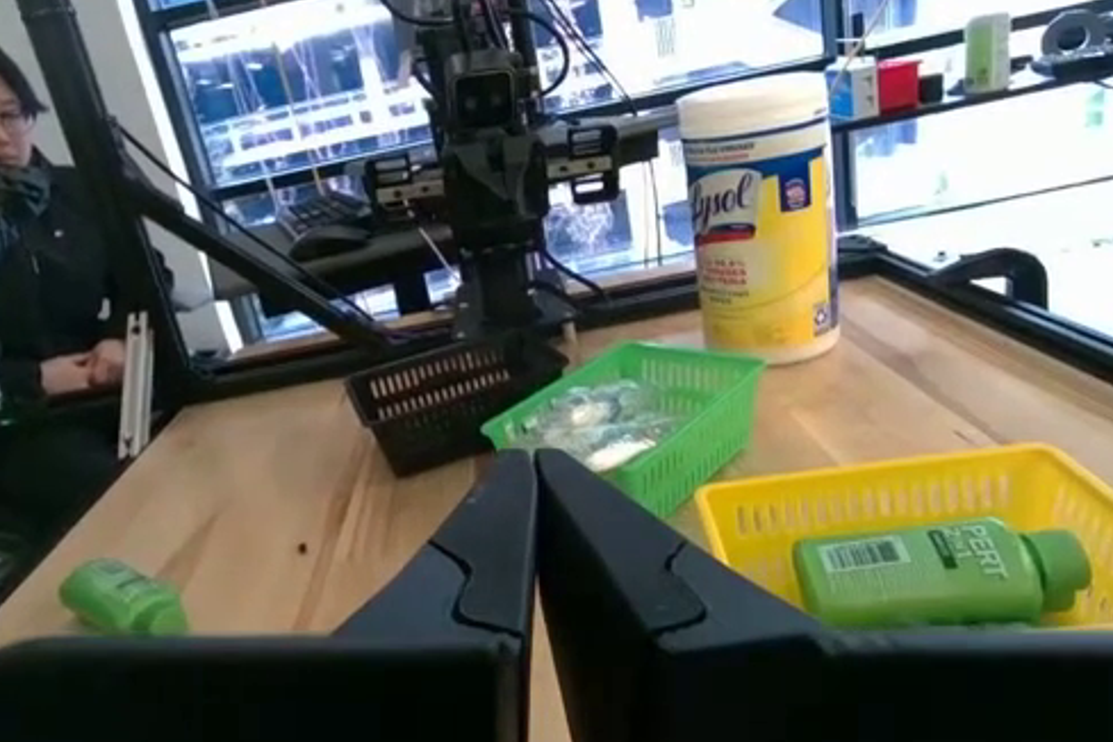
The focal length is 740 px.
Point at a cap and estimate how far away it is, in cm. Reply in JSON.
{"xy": [1061, 556], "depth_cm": 27.1}
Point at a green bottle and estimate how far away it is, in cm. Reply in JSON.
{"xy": [961, 572], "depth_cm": 27.1}
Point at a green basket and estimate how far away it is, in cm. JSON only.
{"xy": [652, 360], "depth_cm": 52.4}
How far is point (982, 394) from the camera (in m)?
0.480
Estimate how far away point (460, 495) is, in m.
0.496
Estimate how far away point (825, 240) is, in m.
0.555
